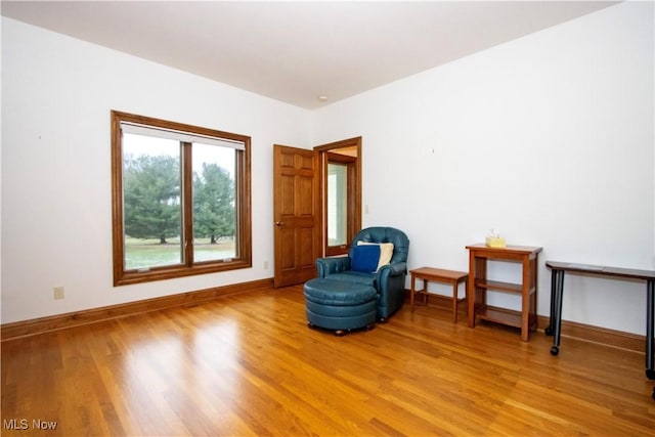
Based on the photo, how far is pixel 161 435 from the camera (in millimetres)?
1555

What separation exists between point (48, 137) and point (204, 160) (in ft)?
5.07

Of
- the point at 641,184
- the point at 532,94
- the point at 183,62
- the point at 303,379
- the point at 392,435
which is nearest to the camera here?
the point at 392,435

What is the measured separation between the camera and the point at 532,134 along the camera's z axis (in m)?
2.96

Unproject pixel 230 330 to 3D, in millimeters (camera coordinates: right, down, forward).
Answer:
(-916, 1056, 2949)

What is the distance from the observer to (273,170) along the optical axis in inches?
179

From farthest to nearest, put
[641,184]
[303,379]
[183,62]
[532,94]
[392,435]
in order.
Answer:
[183,62]
[532,94]
[641,184]
[303,379]
[392,435]

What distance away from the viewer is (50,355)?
2.43 meters

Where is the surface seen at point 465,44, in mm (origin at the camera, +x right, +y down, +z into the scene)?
(1390, -1757, 3145)

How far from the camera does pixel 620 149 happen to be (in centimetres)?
254

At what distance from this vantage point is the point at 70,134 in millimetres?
3031

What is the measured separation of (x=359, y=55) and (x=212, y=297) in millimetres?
3399

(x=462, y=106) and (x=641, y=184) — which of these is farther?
(x=462, y=106)

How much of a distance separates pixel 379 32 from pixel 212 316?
331 cm

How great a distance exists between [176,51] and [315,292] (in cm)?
289

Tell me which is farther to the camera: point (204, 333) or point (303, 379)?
point (204, 333)

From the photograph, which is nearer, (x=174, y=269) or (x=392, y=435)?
(x=392, y=435)

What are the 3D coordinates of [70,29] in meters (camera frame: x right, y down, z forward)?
(-2.38, -1.75, 2.88)

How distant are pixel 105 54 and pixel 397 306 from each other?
4.07 metres

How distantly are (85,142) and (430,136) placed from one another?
12.2ft

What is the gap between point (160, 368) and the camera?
221cm

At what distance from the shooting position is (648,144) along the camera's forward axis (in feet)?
7.95

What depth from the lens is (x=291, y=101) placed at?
4.82 metres
